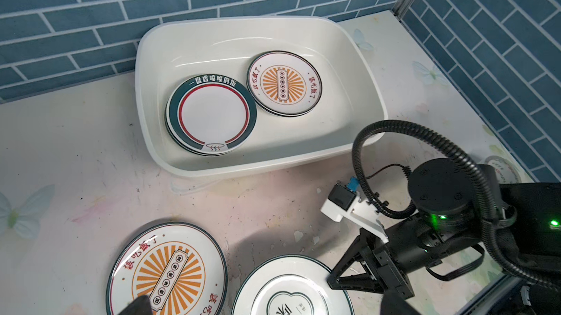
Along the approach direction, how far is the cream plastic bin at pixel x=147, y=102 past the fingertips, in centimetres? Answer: 37.5 centimetres
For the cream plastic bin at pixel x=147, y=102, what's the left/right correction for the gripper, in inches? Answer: left by 8.2 inches
